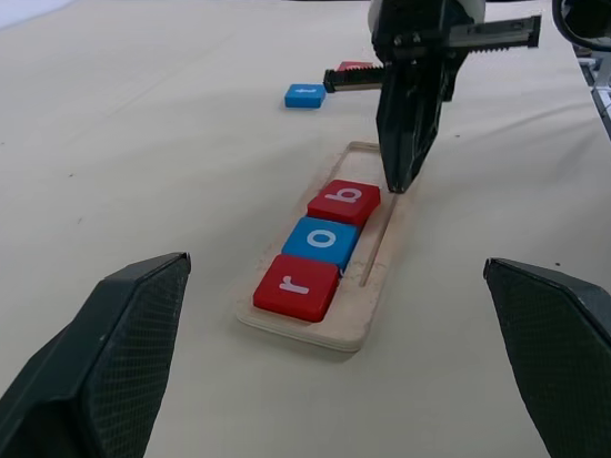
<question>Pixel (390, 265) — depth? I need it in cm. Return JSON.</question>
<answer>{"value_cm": 19.8}</answer>
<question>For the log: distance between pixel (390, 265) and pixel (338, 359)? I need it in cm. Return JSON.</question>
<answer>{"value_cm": 5.6}</answer>
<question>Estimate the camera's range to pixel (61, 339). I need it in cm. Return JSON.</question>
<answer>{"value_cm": 6.2}</answer>
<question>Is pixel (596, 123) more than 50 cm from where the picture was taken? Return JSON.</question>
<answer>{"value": false}</answer>
